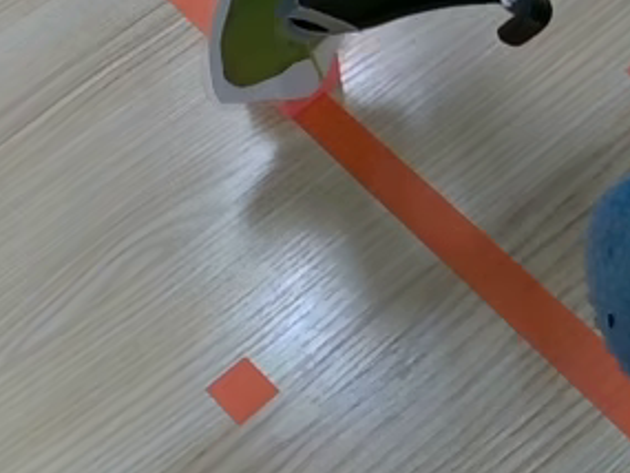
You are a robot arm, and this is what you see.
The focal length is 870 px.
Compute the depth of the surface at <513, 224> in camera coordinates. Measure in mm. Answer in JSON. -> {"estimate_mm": 345}
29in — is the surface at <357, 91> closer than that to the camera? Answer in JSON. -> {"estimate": true}
